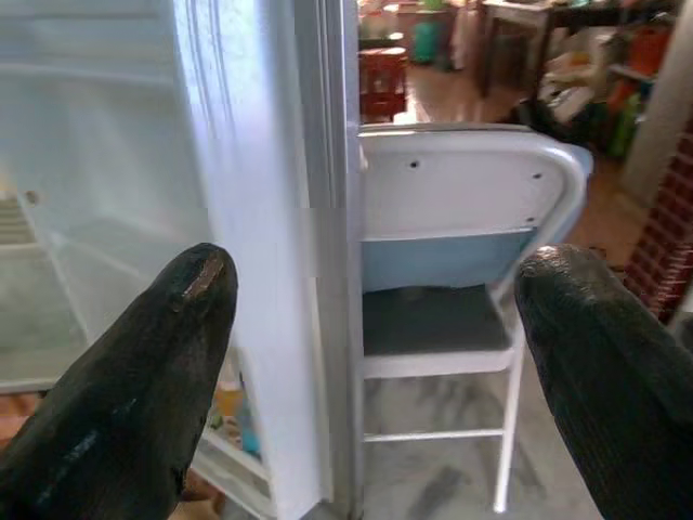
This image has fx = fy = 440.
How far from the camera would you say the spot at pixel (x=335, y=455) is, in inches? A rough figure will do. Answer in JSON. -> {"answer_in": 19}
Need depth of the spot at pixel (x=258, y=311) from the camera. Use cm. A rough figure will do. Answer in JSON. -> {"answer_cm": 34}
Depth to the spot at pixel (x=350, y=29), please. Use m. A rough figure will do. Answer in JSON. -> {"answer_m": 0.26}
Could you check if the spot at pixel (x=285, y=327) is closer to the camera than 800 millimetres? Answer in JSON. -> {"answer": true}
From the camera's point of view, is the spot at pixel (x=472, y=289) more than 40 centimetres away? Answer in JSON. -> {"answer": true}
